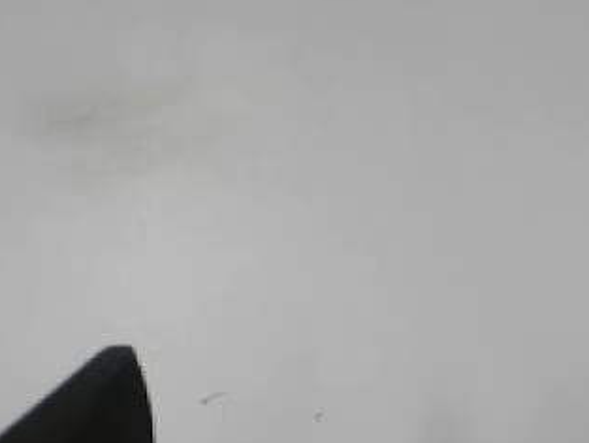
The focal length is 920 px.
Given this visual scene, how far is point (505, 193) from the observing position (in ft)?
0.917

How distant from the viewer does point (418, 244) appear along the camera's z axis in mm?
279

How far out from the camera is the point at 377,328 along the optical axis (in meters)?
0.275

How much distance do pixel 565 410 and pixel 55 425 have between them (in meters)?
0.199

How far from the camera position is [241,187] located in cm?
28.8

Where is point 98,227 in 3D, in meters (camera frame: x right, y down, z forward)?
(-0.058, 0.002, 0.289)

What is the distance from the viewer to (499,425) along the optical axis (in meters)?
0.266

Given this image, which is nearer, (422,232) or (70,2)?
(422,232)

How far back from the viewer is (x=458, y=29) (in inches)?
11.48

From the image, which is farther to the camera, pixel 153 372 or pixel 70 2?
pixel 70 2

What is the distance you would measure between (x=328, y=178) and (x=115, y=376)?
181 mm

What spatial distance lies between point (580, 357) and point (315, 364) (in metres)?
0.079

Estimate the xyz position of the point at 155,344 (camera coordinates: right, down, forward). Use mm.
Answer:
(-41, 36, 280)

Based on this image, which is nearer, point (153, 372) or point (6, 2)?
point (153, 372)

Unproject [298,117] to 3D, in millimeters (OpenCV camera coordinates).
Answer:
(1, -32, 290)

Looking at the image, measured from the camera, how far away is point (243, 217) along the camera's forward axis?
286 millimetres

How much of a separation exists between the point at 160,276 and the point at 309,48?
0.085 meters

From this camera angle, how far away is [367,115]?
28.9cm

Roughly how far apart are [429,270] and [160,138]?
3.65 inches

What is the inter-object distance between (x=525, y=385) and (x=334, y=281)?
6.5 cm

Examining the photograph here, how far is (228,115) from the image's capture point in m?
0.293
